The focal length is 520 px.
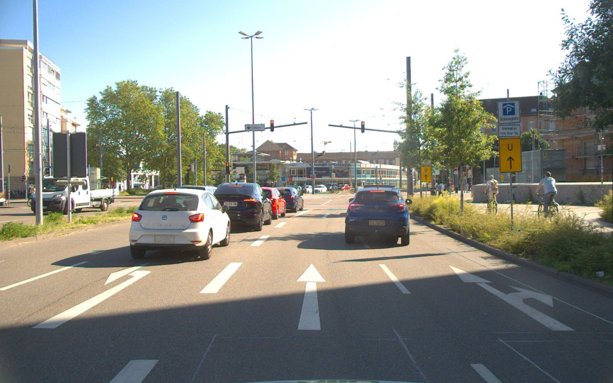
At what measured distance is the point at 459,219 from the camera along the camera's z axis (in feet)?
56.6

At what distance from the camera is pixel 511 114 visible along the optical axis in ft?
46.1

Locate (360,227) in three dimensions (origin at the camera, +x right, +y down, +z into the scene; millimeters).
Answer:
(1309, 994, 13778)

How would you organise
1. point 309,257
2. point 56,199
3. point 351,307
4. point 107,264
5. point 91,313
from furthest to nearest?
point 56,199, point 309,257, point 107,264, point 351,307, point 91,313

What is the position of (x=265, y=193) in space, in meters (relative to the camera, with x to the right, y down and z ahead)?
(-1.79, 0.20, 20.07)

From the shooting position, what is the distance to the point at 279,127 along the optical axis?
39.3 m

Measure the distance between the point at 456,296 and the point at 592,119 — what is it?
3650 millimetres

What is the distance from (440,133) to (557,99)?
11125 millimetres

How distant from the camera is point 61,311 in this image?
639 cm

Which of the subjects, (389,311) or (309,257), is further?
(309,257)

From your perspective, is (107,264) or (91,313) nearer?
(91,313)

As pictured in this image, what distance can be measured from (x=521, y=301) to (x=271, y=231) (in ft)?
37.9

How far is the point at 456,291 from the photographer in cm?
785

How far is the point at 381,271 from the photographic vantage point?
957cm

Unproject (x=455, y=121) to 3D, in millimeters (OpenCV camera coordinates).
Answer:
(5450, -2396, 19473)

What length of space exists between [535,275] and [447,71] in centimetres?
1200

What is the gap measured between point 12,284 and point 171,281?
8.01 ft

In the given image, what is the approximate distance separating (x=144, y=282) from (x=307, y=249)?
5.26 m

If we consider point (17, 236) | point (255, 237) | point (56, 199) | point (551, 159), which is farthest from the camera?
point (551, 159)

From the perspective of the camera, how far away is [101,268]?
9.75 metres

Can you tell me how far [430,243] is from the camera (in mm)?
14449

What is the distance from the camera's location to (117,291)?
762cm

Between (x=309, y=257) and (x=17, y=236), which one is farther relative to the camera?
(x=17, y=236)
